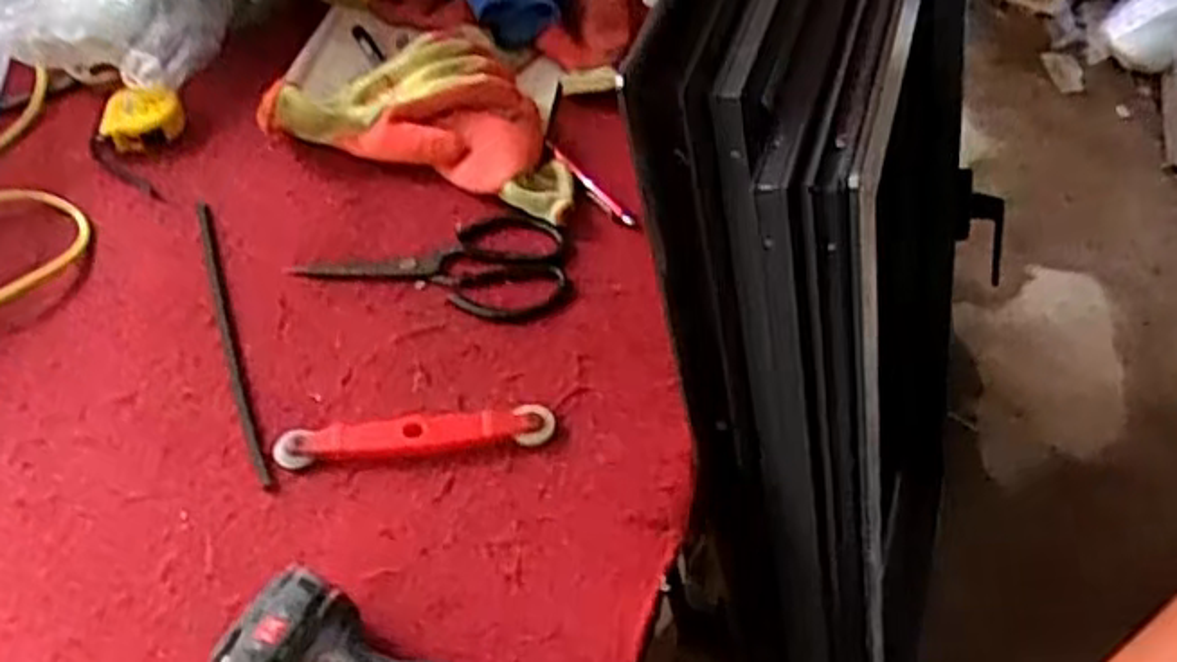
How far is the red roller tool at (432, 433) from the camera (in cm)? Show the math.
Edge pixels: (271, 451), (557, 421)
True size parallel to the image plane: about 20.6 cm
Apparent size = sqrt((557 - 271)^2 + (451 - 421)^2) = 288 px
Focal length: about 1060 px
Distance = focal length * true size / apparent size = 1060 * 20.6 / 288 = 75.8 cm
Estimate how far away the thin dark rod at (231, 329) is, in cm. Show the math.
Edge pixels: (198, 203), (266, 490)
True size parallel to the image plane: about 23.3 cm
Apparent size = sqrt((266 - 198)^2 + (490 - 203)^2) = 295 px
Distance = focal length * true size / apparent size = 1060 * 23.3 / 295 = 83.7 cm
